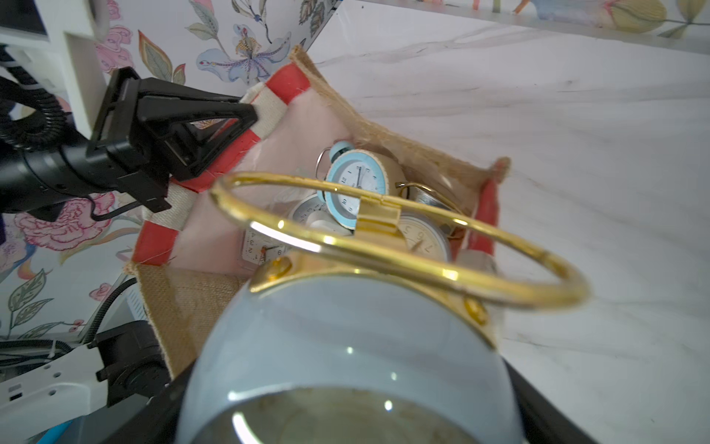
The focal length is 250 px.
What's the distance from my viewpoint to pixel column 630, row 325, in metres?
That's 0.26 metres.
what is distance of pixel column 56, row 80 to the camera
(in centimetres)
It's 16 centimetres away.
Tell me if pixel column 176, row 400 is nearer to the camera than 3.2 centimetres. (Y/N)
N
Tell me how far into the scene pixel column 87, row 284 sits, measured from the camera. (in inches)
I'd say 22 inches.
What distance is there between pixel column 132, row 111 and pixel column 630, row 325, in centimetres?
~49 centimetres
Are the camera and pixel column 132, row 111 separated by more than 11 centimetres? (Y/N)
Y
